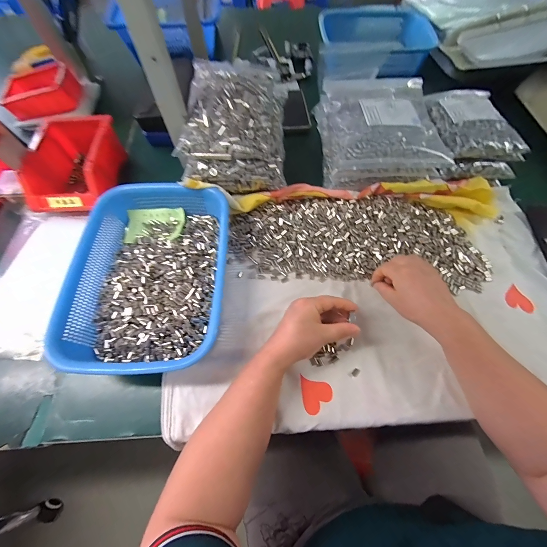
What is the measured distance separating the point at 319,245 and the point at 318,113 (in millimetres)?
311

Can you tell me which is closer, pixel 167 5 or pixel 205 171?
pixel 205 171

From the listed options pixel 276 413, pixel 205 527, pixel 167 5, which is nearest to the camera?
pixel 205 527

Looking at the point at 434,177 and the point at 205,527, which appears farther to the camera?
the point at 434,177

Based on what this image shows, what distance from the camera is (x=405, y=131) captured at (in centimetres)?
43.0

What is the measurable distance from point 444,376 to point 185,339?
1.162 feet

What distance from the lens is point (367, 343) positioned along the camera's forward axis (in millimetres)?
375

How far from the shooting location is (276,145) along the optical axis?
1.410 ft

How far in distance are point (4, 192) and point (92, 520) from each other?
3.602 feet

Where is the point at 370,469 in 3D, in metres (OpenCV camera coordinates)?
(0.184, 0.375, 0.495)

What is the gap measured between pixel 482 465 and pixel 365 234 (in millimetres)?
401

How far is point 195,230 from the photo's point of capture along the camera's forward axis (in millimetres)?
444

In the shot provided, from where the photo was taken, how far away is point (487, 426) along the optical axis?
1.021 ft

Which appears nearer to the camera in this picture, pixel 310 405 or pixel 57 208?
pixel 310 405

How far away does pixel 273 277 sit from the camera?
16.80 inches

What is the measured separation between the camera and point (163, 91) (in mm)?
367

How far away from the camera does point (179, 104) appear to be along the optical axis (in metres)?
0.394

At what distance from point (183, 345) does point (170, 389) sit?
59 millimetres

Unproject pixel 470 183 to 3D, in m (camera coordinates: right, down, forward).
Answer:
(0.351, -0.160, 0.461)

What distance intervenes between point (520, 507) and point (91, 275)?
2.185ft

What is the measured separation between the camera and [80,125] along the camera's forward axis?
54.1 centimetres

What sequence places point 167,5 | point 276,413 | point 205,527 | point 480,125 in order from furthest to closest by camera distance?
point 167,5 > point 480,125 > point 276,413 > point 205,527

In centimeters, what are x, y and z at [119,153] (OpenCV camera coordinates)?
(-30.4, -23.7, 51.1)
